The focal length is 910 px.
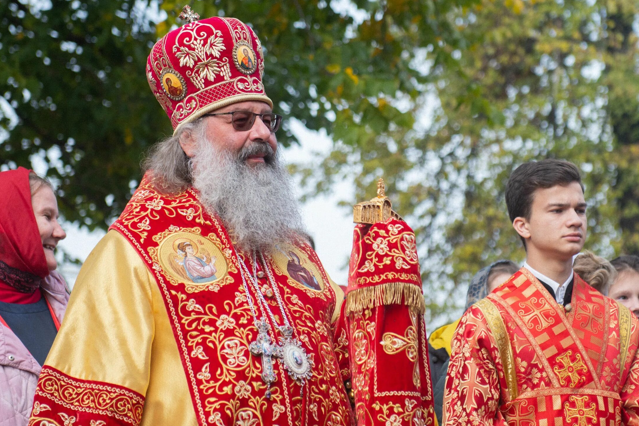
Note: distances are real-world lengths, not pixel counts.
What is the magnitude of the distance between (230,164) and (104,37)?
5.33m

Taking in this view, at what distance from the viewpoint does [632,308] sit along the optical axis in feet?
17.7

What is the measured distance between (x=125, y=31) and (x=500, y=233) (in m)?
8.18

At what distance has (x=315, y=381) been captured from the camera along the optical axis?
3.24 meters

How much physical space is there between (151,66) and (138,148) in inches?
208

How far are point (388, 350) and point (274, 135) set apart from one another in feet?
3.41

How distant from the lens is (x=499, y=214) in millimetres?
14874

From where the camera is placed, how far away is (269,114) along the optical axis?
3637mm

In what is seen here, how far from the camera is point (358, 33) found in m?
8.70

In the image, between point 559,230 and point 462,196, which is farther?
point 462,196

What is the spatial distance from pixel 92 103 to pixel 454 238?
8.12 m

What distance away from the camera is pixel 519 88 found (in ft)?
51.3

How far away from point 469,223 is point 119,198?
723cm

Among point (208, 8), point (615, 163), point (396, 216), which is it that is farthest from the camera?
point (615, 163)

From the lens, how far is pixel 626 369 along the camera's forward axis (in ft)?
12.3

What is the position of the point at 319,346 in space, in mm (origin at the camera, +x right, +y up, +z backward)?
(0, -492, -3344)

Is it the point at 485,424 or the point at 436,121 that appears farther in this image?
the point at 436,121

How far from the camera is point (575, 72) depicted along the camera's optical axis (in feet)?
47.8

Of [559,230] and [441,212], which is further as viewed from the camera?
[441,212]

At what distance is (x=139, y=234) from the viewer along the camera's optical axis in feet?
10.7

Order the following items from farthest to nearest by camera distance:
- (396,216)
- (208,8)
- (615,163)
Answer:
(615,163) > (208,8) > (396,216)

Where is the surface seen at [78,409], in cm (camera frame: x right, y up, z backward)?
(-77, -63, -292)

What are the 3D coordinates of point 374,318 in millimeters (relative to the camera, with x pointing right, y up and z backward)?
(194, -367, -3156)
